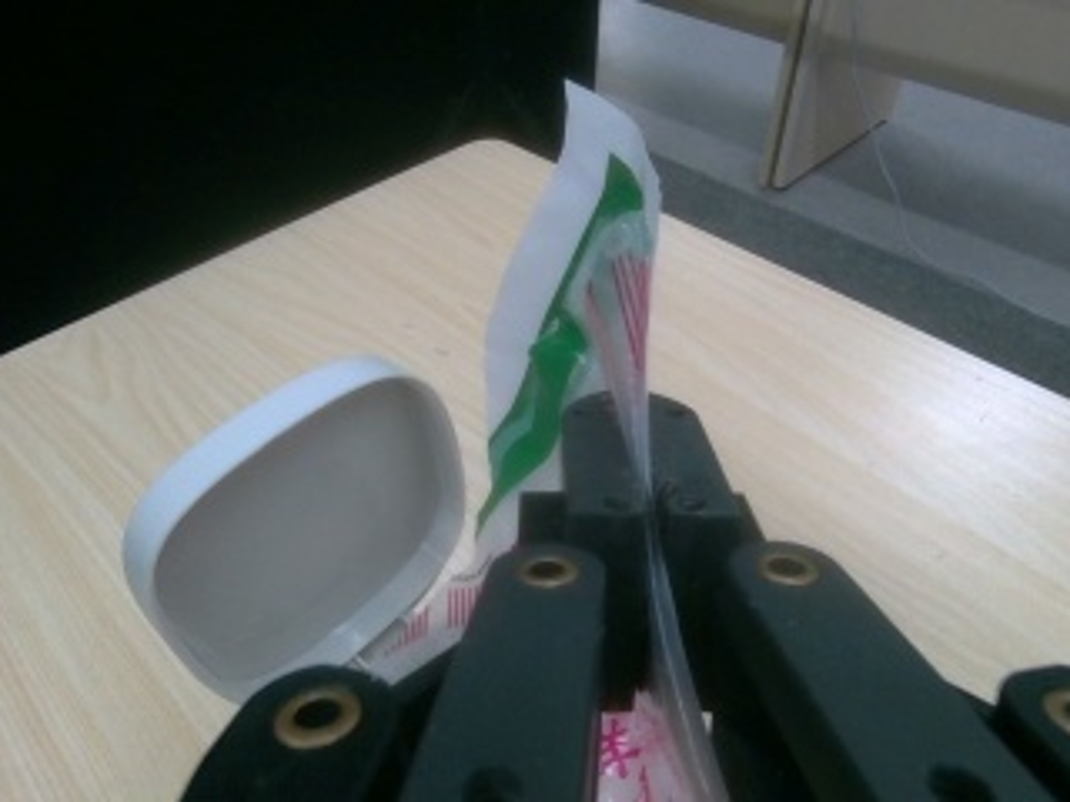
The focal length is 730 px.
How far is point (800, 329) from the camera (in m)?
0.428
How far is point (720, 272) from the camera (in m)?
0.467
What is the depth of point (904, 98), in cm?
205.6
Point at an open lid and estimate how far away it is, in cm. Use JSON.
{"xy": [295, 509], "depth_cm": 15.5}
